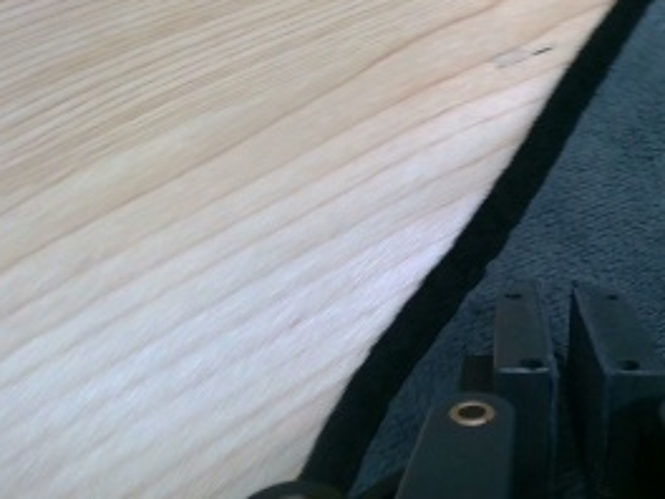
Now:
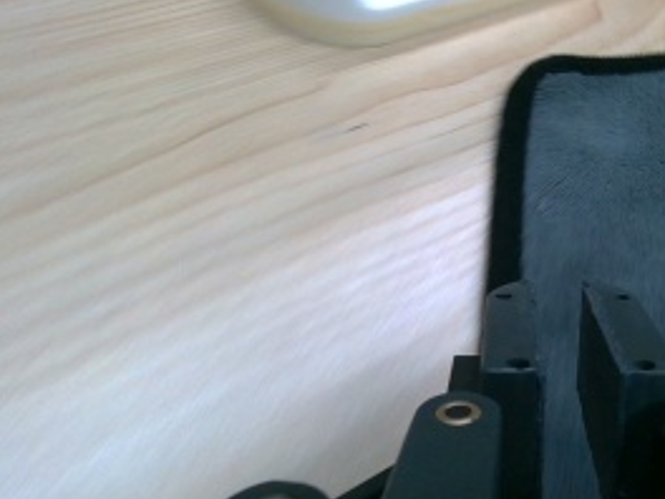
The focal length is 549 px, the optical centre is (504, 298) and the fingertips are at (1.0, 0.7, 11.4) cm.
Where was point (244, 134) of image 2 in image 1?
[424, 60]
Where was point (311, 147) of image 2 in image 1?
[496, 74]
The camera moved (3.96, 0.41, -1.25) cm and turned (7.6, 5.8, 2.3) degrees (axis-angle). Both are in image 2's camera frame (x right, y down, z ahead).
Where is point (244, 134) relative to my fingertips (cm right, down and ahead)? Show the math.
Same point in image 1: (424, 60)
Lens distortion: small
With the camera's turn undone = (424, 60) rotated by (-7.6, -5.8, -2.3) degrees = (363, 143)
Disparity in x = 363 - 244 = 119 px
Pixels from centre = 363 - 504 = -141 px
Depth = (focal length × move right - pixels from centre × move ahead) / disparity = (549 × 3.96 - (-141) × (-1.25)) / 119 = (2174.04 - 176.25) / 119 = 1997.79 / 119 = 16.8 cm
Right of the camera = (x - centre x) × depth / focal length = (244 - 504) × 16.8 / 549 = -8.0 cm
Down from the camera = (y - centre y) × depth / focal length = (134 - 298) × 16.8 / 549 = -5.0 cm
Offset = (right, down, depth) - fingertips = (-8.0, -5.0, 16.8) - (1.0, 0.7, 11.4) = (-9.0, -5.7, 5.4) cm
Is that point where the fingertips would close? no
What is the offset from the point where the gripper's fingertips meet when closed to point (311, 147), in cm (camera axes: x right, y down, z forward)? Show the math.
Same point in image 1: (496, 74)
Lens distortion: small
With the camera's turn undone = (496, 74) rotated by (-7.6, -5.8, -2.3) degrees = (434, 155)
Disparity in x = 434 - 311 = 123 px
Pixels from centre = 434 - 504 = -70 px
Depth = (focal length × move right - pixels from centre × move ahead) / disparity = (549 × 3.96 - (-70) × (-1.25)) / 123 = (2174.04 - 87.5) / 123 = 2086.54 / 123 = 17.0 cm
Right of the camera = (x - centre x) × depth / focal length = (311 - 504) × 17.0 / 549 = -6.0 cm
Down from the camera = (y - centre y) × depth / focal length = (147 - 298) × 17.0 / 549 = -4.7 cm
Offset = (right, down, depth) - fingertips = (-6.0, -4.7, 17.0) - (1.0, 0.7, 11.4) = (-7.0, -5.4, 5.6) cm
Is that point where the fingertips would close? no
